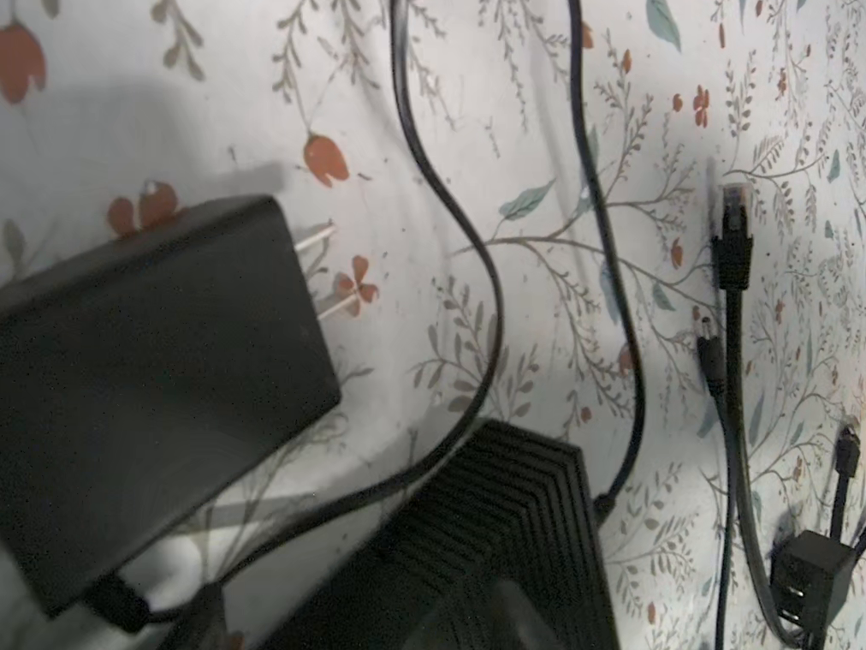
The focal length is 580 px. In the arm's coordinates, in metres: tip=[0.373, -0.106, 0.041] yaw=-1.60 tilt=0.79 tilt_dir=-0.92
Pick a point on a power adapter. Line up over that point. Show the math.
Power adapter: at (111, 384)
Where the gripper would land: (263, 559)
Gap right in the image: about -0.036 m
Gap up in the image: about 0.040 m
Image right, in the arm's axes = (cos(yaw), sin(yaw)) = (cos(-1.60), sin(-1.60)) = (-0.029, -1.000)
Image up, in the arm's axes = (-sin(yaw), cos(yaw)) = (1.000, -0.029)
Move = gap right * image right + gap up * image up = -0.036 * (-0.029, -1.000) + 0.040 * (1.000, -0.029) = (0.041, 0.035) m
Goal = tip + move = (0.373, -0.106) + (0.041, 0.035) = (0.414, -0.071) m
Distance to move = sqrt(0.041^2 + 0.035^2) = 0.054 m
Lined up before moving (within 0.02 m)? 0.054 >= 0.02, so no
